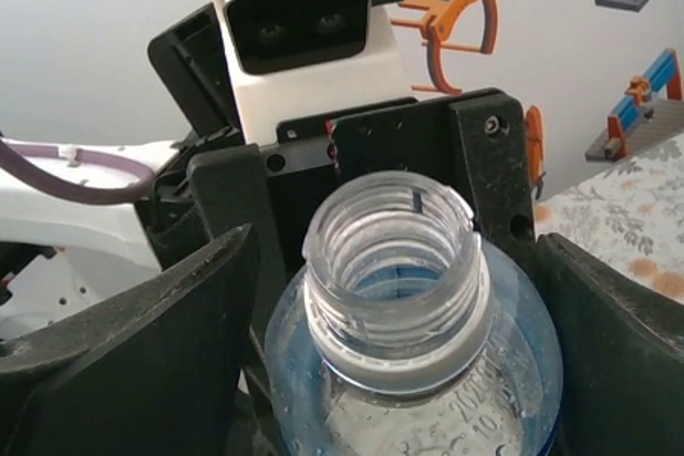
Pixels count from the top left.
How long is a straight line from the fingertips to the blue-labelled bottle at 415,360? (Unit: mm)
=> 46mm
